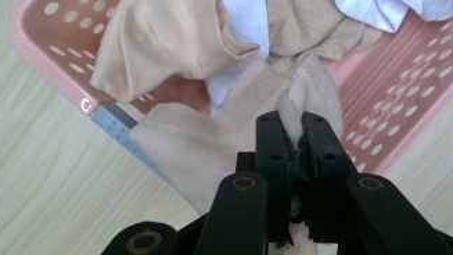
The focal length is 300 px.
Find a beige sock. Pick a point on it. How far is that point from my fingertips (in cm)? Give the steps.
Where the fingertips would meet: at (288, 142), depth ≈ 11.4 cm
Beige sock: at (168, 38), depth ≈ 19.6 cm
Forward = object depth - fingertip depth = 19.6 - 11.4 = 8.2 cm
Right of the fingertips ≈ -7.1 cm
Down from the fingertips ≈ -6.2 cm
Total distance = sqrt(forward^2 + right^2 + down^2) = sqrt(8.2^2 + (-7.1)^2 + (-6.2)^2) = 12.5 cm
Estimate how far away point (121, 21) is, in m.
0.179
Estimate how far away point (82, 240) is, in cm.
26.0
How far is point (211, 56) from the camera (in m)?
0.192
